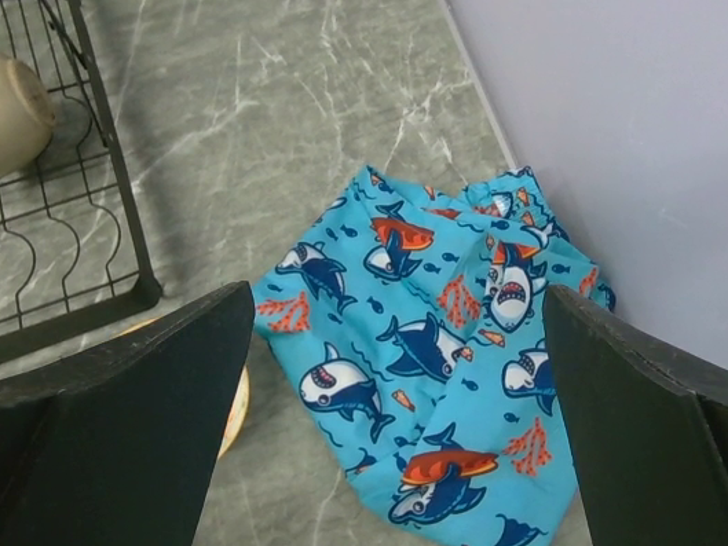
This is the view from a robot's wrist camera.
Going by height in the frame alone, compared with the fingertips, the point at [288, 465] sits lower.
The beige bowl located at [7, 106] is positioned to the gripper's left.
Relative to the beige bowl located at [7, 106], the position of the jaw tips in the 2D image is lower.
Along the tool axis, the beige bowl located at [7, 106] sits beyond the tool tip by 0.266 m.
